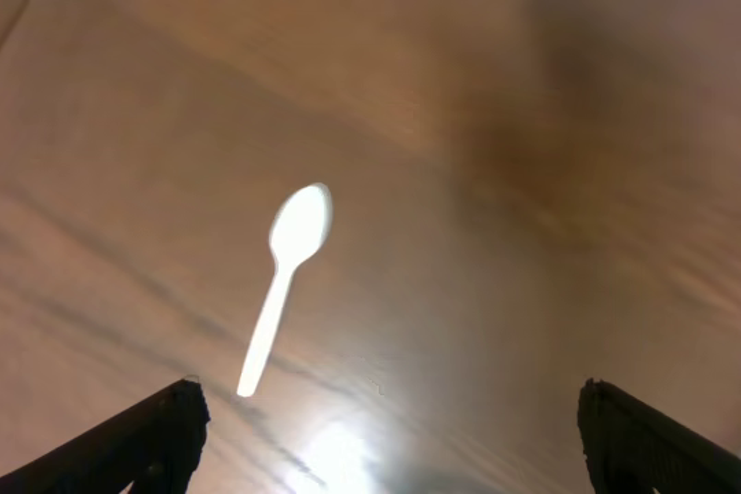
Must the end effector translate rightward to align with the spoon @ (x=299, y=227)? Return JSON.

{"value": false}

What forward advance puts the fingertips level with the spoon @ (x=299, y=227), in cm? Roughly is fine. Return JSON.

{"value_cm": 25}

